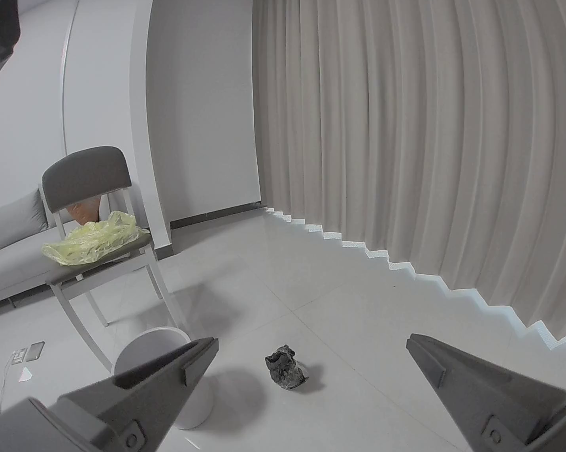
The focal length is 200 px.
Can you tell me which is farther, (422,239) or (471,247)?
(422,239)

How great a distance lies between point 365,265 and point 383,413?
832 mm

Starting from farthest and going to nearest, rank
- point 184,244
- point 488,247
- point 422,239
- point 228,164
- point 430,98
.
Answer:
1. point 228,164
2. point 184,244
3. point 422,239
4. point 430,98
5. point 488,247

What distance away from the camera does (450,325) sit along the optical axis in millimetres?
604

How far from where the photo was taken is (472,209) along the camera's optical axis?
0.65 metres

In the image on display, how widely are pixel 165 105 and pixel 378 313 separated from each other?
8.051 ft

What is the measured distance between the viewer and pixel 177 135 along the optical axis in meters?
1.92

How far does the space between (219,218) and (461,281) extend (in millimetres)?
2305

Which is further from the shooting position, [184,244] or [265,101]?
[265,101]

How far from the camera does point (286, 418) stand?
428mm

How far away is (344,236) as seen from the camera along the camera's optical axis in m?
1.44

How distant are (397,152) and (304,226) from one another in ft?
3.57

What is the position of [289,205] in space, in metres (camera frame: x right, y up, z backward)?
(0.059, 0.201, -2.036)

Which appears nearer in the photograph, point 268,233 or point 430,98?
point 430,98

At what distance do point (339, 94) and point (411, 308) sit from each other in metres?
1.36

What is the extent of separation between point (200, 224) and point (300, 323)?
5.872ft

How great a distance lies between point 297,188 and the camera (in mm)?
1833

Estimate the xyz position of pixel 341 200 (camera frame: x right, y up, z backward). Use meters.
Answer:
(0.429, 0.193, -1.464)

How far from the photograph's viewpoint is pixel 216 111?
2037 mm

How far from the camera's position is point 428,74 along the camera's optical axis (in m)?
0.69

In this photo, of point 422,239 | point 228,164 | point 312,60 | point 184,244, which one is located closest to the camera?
point 422,239

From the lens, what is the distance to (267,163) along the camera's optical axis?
221.5cm

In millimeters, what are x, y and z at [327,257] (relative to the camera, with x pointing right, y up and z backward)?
(285, -203, -1286)
